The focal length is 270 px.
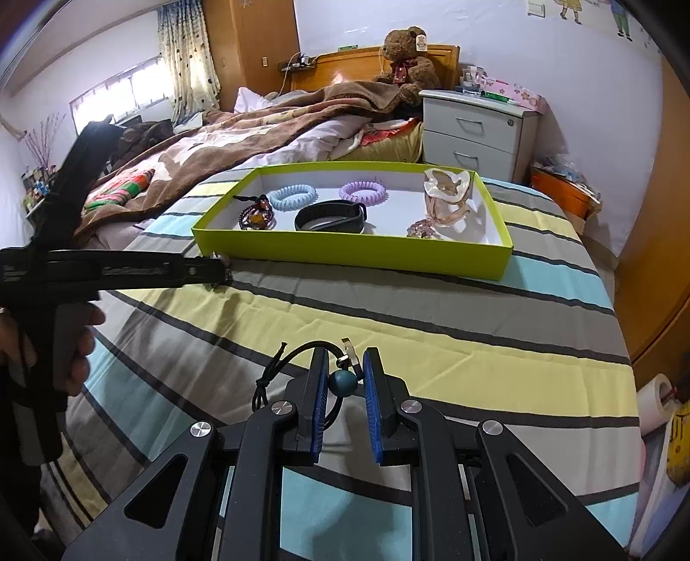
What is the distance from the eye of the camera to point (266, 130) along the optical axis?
3.073ft

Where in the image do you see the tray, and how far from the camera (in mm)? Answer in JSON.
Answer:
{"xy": [345, 255], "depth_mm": 200}

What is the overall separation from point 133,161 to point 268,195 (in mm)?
1741

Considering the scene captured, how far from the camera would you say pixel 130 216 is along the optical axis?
451 mm

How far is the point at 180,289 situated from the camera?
211 millimetres

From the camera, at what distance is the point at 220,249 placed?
0.741 ft

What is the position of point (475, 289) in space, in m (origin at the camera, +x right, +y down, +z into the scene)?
(0.099, 0.000, 0.182)

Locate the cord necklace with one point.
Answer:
(302, 358)

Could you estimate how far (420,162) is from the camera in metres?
0.977

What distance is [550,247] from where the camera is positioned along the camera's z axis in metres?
0.208

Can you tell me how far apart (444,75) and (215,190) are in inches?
48.47

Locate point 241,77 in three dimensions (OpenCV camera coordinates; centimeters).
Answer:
(-81.3, -169.5, 148.9)

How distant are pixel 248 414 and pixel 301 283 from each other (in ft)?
0.344

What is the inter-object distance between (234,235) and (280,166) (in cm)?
15.3

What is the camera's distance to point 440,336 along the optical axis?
0.158 metres

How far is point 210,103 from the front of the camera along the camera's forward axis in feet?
6.293

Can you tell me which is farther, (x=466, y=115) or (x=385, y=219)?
(x=466, y=115)

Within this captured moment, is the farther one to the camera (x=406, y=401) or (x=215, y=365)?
(x=215, y=365)

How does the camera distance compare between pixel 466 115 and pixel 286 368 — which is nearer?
pixel 286 368
